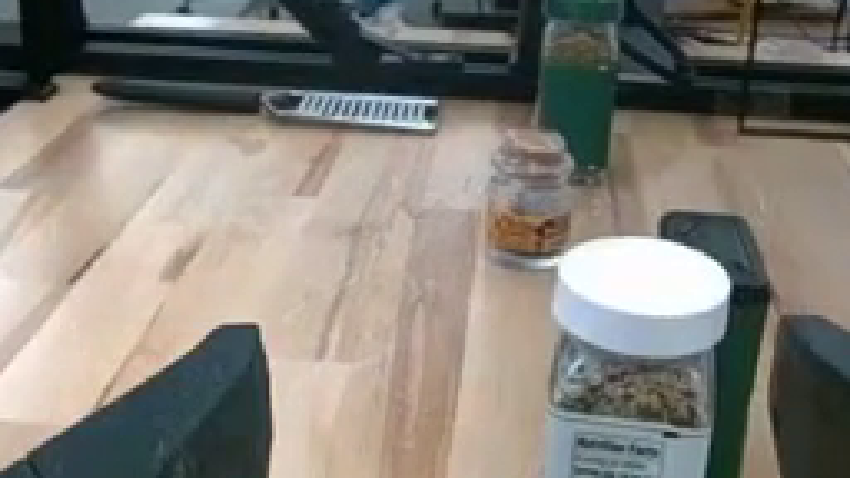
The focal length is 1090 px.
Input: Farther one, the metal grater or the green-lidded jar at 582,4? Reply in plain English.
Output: The farther one is the metal grater.
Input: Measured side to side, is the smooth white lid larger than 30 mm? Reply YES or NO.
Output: YES
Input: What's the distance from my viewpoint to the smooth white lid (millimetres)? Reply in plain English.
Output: I'd estimate 273 mm.
